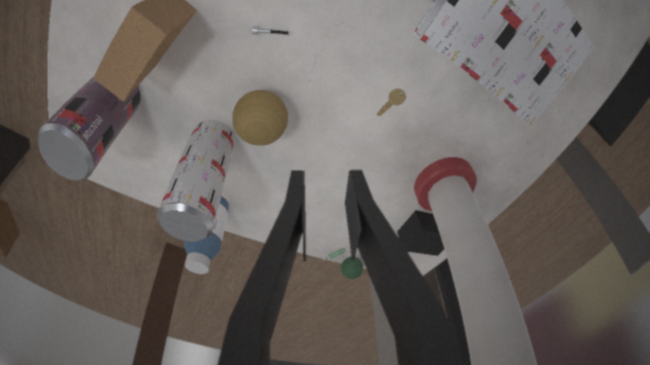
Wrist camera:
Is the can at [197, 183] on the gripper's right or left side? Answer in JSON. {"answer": "left"}
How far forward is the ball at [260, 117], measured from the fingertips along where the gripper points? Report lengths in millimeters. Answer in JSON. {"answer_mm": 153}
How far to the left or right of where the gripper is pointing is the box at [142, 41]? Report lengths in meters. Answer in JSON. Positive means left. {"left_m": 0.131}
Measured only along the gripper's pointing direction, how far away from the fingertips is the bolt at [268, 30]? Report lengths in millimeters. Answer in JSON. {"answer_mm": 199}
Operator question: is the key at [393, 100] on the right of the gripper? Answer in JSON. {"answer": true}
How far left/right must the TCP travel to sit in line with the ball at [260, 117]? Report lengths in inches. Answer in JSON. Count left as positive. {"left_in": 1.8}
